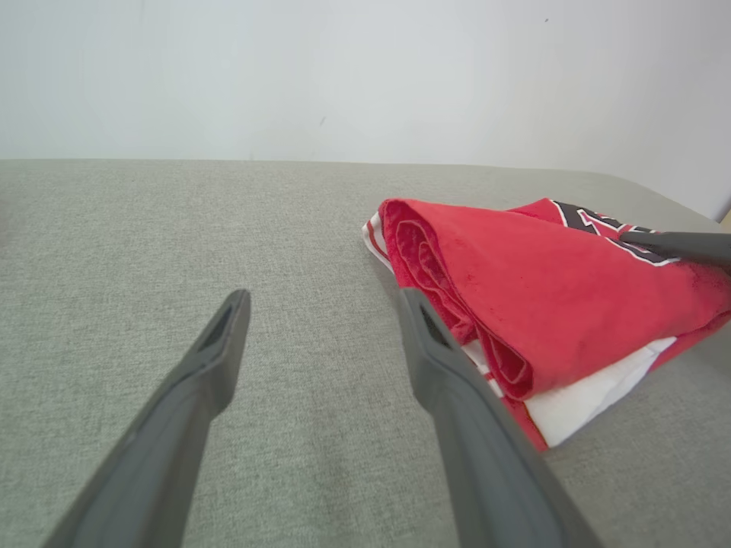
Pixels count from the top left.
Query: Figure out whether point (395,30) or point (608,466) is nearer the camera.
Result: Point (608,466).
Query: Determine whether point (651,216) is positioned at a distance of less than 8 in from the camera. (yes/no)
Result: No.
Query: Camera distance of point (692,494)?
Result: 6.8 in.
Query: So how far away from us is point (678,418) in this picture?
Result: 8.0 in.
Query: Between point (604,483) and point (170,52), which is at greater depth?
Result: Point (170,52).
